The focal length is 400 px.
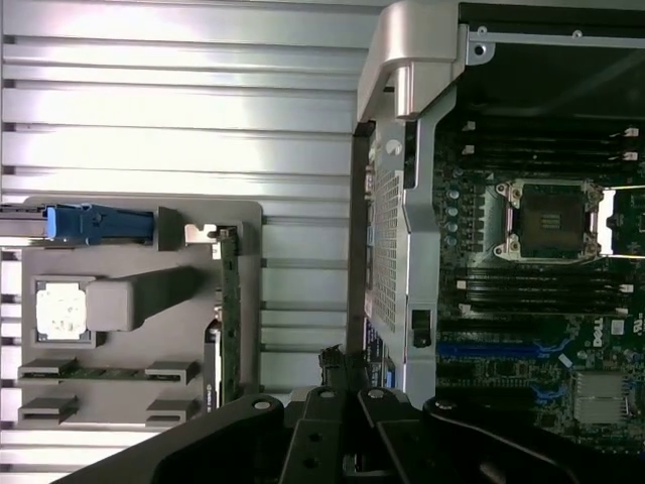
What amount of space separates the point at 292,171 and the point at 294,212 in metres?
0.04

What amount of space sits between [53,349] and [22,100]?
23.4 cm

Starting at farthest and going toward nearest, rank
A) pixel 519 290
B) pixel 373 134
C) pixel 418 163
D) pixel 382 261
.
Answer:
pixel 519 290 → pixel 373 134 → pixel 382 261 → pixel 418 163

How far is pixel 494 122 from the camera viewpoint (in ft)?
1.15

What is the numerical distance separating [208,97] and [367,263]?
21.3 centimetres

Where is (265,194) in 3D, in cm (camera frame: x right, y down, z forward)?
(-5.2, -4.9, 37.1)

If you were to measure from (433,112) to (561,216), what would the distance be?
0.21 metres

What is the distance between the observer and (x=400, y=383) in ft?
0.69

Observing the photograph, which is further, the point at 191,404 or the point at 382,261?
the point at 191,404

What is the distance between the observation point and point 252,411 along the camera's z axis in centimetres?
9.7

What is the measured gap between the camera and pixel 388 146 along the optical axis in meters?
0.22

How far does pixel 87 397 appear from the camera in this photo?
0.37 meters

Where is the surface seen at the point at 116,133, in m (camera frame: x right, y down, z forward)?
(-0.192, -0.106, 0.369)

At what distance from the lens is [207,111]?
0.37 meters

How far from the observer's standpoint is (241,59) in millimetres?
367

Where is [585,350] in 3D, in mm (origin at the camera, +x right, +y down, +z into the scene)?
(241, 95, 359)

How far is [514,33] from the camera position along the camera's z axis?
202 millimetres

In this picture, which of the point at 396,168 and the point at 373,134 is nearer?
the point at 396,168

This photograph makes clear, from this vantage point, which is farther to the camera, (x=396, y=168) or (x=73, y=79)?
(x=73, y=79)

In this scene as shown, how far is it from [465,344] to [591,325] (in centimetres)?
11.8

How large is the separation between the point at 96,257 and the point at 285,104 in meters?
0.23

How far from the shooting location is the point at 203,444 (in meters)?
0.08

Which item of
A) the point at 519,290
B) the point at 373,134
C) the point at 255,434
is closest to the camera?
the point at 255,434
